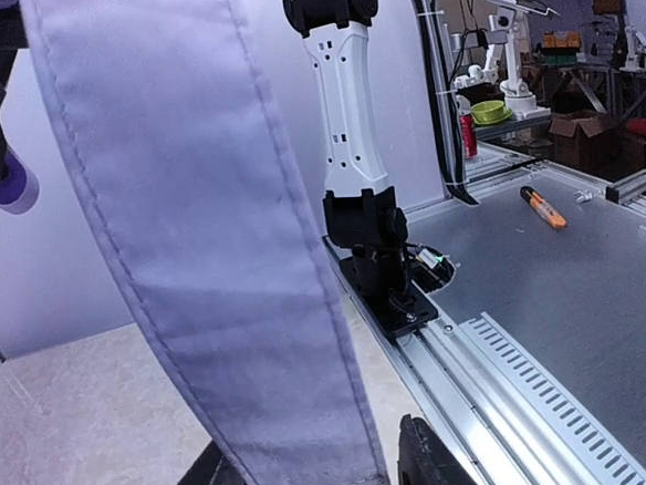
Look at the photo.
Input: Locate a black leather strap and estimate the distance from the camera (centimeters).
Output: There isn't a black leather strap in this view.
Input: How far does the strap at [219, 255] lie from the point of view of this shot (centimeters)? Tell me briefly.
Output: The distance between the lens and the strap at [219, 255] is 6.2 cm.
